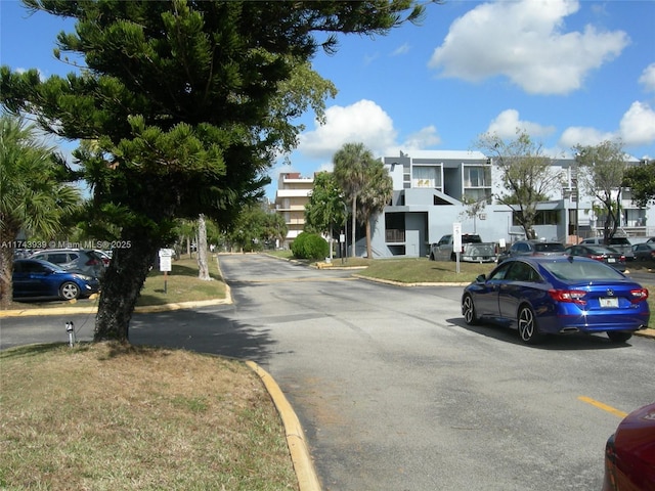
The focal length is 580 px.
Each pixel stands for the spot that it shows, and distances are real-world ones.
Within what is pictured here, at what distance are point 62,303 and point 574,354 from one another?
584 inches

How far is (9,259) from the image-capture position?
16.2 m

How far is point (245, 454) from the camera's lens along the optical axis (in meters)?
4.53

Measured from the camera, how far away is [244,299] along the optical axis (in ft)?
67.9

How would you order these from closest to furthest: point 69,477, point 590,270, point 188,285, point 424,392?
point 69,477, point 424,392, point 590,270, point 188,285

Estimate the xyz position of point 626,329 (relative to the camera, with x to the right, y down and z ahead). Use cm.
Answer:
(483, 136, 930)

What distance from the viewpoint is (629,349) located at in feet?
31.0

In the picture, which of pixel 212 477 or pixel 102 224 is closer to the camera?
pixel 212 477

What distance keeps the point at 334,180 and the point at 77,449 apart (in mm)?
50703

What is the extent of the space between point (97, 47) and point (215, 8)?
1.33 m

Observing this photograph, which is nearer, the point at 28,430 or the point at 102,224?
the point at 28,430

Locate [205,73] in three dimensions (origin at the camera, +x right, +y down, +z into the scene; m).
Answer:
(-1.33, -1.87, 6.26)

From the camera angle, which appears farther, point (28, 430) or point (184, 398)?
point (184, 398)

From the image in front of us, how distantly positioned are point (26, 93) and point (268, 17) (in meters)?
2.77

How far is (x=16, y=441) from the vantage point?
14.0 feet

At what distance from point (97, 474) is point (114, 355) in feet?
9.80

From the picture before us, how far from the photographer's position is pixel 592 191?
43312 millimetres

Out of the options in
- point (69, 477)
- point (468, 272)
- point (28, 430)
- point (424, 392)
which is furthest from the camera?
point (468, 272)

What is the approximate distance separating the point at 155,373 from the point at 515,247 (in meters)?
25.5

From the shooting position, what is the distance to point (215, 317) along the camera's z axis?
15.0m

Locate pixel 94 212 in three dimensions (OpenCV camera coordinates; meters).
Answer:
(-2.49, -0.36, 6.15)

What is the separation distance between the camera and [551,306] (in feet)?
30.5

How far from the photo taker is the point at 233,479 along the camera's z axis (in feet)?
13.2
